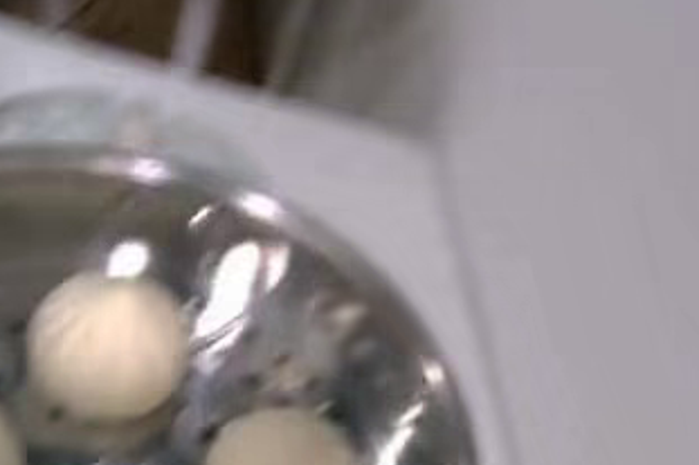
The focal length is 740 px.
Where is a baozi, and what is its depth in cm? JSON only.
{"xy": [106, 344], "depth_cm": 33.7}
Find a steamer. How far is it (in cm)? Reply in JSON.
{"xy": [421, 448], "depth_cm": 35.1}
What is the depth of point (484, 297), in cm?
74.5
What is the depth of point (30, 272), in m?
0.389
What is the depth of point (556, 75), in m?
0.695
